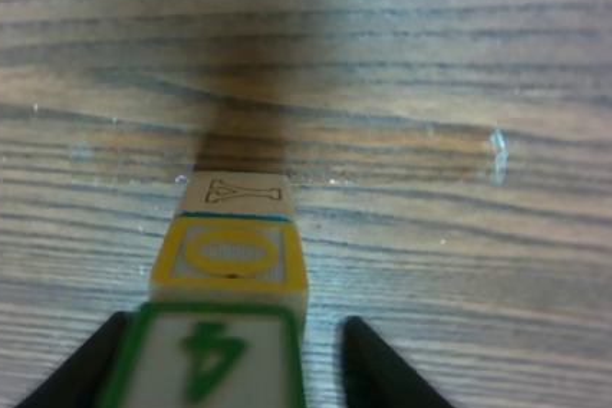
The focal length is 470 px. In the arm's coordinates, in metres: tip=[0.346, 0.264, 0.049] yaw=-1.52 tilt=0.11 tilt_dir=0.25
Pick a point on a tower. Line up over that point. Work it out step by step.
Tower: at (232, 257)
Where the gripper would land: (256, 222)
Offset right in the picture ≈ -0.004 m
Offset up in the picture ≈ 0.015 m, ignoring height (the point only appears below the landing spot because of the viewpoint)
Picture right, in the arm's axes = (cos(yaw), sin(yaw)) = (cos(-1.52), sin(-1.52)) = (0.051, -0.999)
Picture up, in the arm's axes = (-sin(yaw), cos(yaw)) = (0.999, 0.051)
Move = offset right · picture right + offset up · picture up = -0.004 · (0.051, -0.999) + 0.015 · (0.999, 0.051) = (0.015, 0.005) m
New position = tip + move = (0.346, 0.264) + (0.015, 0.005) = (0.361, 0.269) m
Distance to move = √(0.015² + 0.005²) = 0.016 m
Lined up already (within 0.02 m)? 0.016 < 0.02, so yes
